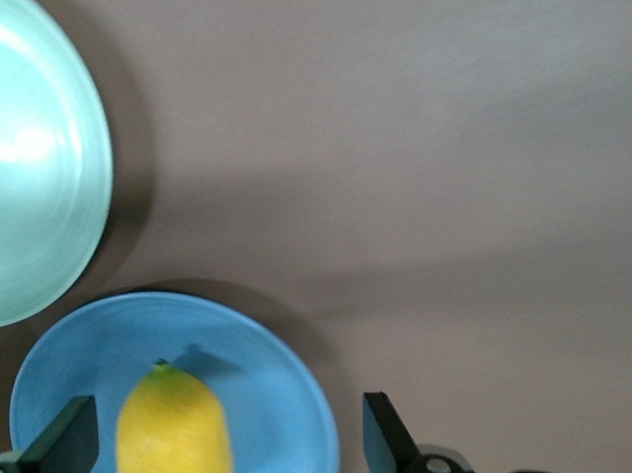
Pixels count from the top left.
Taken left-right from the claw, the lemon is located 0.031 meters to the left.
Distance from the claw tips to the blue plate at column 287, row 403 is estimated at 0.103 meters.
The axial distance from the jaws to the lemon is 0.054 meters.
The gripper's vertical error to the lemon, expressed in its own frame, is 0.050 meters down.
